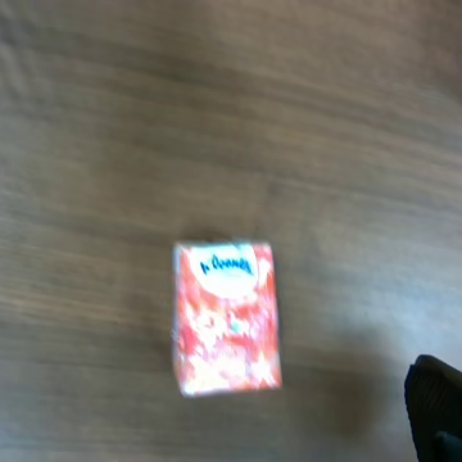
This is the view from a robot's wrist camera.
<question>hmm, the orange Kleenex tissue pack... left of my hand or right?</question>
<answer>right</answer>
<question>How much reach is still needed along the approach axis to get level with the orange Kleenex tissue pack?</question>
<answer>approximately 3.6 inches</answer>
